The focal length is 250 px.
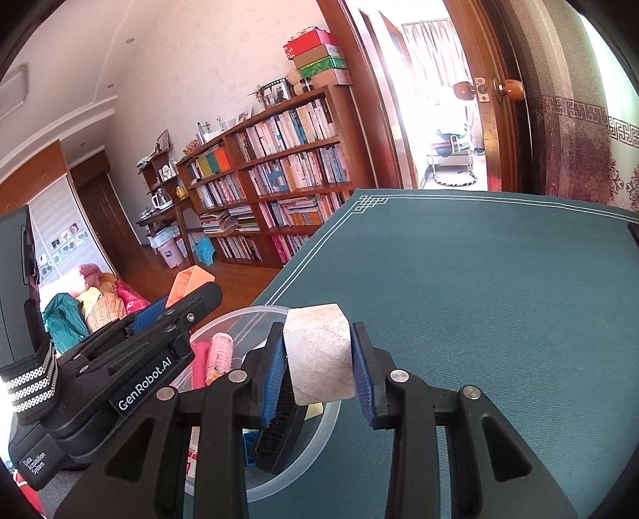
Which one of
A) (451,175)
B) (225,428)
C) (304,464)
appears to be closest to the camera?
(225,428)

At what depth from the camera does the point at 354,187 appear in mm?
1175

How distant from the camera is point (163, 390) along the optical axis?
0.064 metres

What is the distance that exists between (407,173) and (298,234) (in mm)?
810

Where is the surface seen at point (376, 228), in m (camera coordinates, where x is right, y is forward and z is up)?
(0.105, 0.410, 0.066)

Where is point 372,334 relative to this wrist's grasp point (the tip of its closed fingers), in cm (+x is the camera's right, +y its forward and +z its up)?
(5.8, 11.3, -3.3)

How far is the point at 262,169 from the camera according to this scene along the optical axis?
4.737ft

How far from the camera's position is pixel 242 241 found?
1.968 metres

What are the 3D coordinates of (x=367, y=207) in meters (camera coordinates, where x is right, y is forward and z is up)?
(0.107, 0.488, 0.122)

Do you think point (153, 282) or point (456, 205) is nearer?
point (456, 205)

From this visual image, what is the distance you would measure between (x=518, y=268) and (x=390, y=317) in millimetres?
179

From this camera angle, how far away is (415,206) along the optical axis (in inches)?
16.98

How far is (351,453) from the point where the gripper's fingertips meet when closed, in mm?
115

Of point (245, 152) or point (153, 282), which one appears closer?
point (245, 152)

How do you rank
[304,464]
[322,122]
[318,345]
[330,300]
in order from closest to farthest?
[318,345] → [304,464] → [330,300] → [322,122]

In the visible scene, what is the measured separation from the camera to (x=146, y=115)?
1.951m

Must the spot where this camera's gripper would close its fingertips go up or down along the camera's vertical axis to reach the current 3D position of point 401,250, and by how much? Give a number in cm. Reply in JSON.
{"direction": "up", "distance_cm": 6.0}

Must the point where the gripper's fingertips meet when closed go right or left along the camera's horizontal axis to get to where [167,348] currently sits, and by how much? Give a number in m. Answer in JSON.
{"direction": "left", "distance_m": 0.061}

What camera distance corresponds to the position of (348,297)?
300mm

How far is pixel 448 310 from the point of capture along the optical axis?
229 millimetres

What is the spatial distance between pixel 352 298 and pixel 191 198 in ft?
6.921

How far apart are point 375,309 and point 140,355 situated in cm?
23.9

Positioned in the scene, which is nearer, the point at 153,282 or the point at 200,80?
the point at 200,80

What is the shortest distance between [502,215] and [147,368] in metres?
0.469

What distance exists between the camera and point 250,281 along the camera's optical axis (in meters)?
1.850

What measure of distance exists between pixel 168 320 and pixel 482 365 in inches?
9.30

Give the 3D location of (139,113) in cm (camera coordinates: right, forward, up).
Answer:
(-217.0, 200.0, 189.6)
